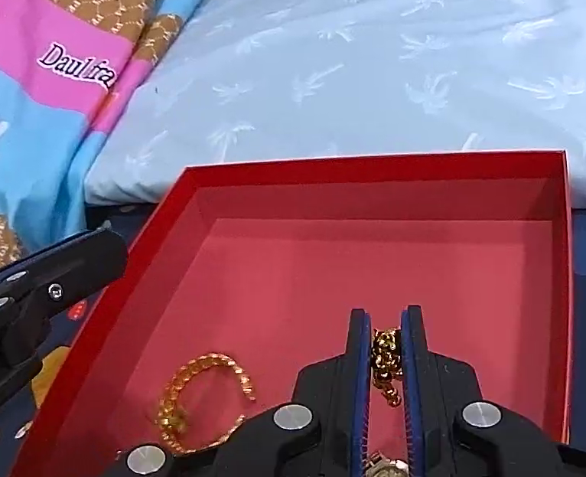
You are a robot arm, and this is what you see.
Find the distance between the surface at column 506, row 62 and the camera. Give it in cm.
29.1cm

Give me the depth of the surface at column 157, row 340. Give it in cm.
28.7cm

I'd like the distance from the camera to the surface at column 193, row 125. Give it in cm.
38.5cm

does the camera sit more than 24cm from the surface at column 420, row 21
yep

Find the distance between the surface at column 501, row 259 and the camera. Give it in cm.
22.9cm

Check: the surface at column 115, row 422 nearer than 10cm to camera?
nope

